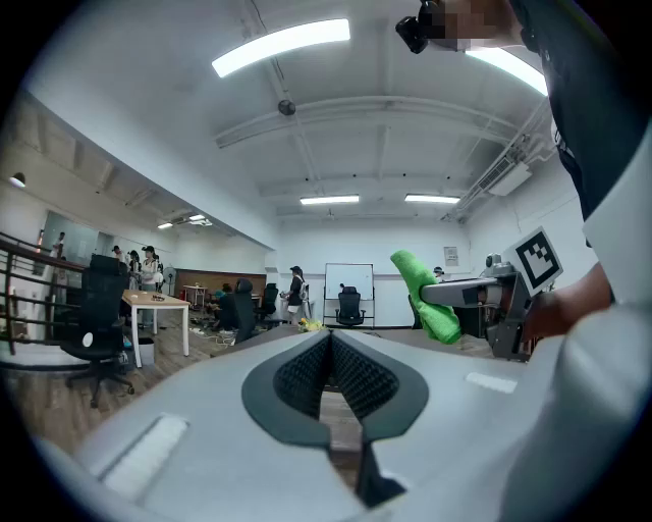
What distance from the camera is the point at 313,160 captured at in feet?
7.887

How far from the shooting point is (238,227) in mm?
2714

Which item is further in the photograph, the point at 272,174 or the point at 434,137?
the point at 272,174

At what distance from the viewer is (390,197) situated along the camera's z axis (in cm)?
341.0

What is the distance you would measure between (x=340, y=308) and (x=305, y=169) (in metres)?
3.032

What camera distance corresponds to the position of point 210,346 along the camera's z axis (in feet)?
6.172

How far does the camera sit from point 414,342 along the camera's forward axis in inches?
31.60

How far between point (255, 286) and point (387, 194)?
439.7 centimetres

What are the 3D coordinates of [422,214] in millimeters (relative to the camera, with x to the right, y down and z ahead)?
(2560, -1134, 3703)

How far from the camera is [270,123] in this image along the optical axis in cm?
177.1

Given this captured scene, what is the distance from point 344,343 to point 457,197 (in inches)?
142.39

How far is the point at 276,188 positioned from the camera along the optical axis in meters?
3.314

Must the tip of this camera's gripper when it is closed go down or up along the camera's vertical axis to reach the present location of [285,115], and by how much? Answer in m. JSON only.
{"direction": "up", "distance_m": 2.037}

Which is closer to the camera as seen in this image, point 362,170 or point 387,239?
point 362,170

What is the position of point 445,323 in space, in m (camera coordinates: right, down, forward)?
(0.152, 0.087, 0.160)

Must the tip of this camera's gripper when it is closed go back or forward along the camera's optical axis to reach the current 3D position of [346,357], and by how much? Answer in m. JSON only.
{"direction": "back", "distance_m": 0.020}

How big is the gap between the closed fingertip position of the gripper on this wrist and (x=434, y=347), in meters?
0.933

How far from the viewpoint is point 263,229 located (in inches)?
139.81

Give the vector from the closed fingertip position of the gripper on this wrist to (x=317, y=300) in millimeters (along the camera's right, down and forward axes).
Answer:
(-280, 1100, 3825)

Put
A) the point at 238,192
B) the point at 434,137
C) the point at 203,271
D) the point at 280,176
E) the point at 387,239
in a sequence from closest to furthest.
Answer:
the point at 434,137 < the point at 238,192 < the point at 280,176 < the point at 387,239 < the point at 203,271

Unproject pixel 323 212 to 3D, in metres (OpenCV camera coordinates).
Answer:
(-0.114, -1.178, 4.020)

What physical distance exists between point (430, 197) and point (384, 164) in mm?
1074

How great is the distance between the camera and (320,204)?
12.516ft

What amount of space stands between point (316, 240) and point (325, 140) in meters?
2.514

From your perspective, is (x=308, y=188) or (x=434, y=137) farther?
(x=308, y=188)

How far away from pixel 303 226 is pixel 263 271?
5.801 feet

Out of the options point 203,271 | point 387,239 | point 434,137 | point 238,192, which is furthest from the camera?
point 203,271
